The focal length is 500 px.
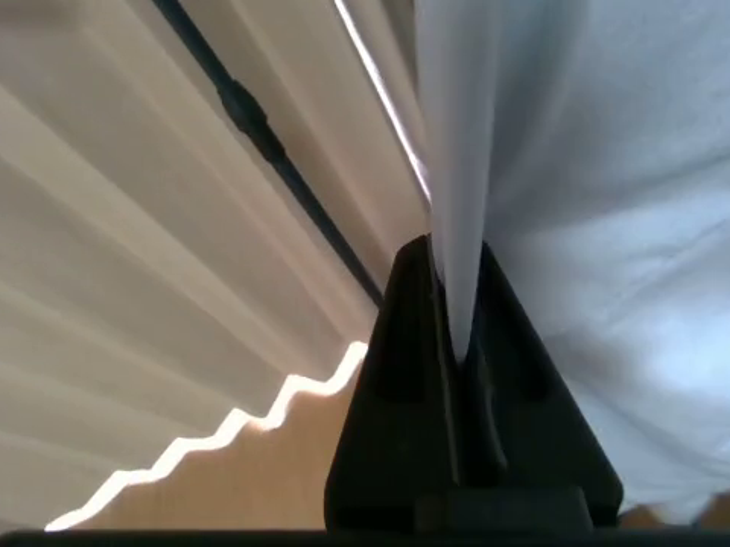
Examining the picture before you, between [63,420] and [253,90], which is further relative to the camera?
[63,420]

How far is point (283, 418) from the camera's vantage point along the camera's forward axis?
1.288m

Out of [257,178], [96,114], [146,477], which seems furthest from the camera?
[146,477]

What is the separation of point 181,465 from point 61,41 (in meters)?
1.076

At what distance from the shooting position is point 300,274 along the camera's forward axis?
1019 mm

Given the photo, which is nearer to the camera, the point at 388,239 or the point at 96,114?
the point at 96,114

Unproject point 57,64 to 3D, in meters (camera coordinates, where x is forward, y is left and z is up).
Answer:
(0.596, 0.353, 0.241)

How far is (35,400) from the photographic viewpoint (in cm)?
96.6

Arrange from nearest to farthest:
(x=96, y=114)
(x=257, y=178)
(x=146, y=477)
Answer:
(x=96, y=114) → (x=257, y=178) → (x=146, y=477)

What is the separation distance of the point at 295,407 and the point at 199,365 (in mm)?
303

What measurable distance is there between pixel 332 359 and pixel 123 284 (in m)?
0.511

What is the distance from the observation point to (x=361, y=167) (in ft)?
2.785

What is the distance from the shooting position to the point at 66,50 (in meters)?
0.598

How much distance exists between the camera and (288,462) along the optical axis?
121.8 centimetres

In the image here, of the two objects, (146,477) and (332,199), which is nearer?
(332,199)

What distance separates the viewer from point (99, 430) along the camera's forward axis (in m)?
1.097

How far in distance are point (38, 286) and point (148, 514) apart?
2.547 ft

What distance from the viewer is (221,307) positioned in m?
0.975

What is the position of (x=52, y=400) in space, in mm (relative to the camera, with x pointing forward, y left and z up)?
(982, 589, -240)

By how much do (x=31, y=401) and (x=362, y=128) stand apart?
792 mm

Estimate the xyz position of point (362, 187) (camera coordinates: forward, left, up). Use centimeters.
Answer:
(89.0, 0.4, 15.4)

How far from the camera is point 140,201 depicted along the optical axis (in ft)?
2.389

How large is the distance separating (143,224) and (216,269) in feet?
0.478
